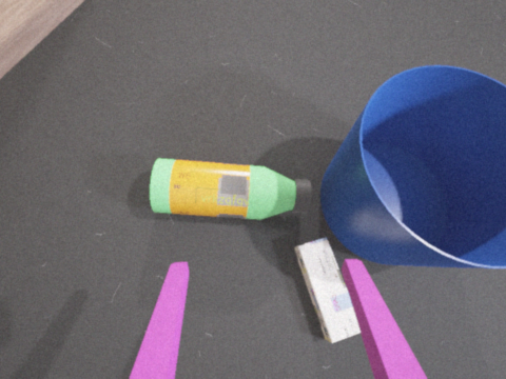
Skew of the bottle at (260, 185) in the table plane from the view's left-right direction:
3 degrees
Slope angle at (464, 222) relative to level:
85 degrees
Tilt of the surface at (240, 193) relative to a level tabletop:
22 degrees
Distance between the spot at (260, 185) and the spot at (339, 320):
12.7 centimeters
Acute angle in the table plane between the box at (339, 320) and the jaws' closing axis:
74 degrees
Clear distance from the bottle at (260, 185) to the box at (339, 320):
2.5 centimeters
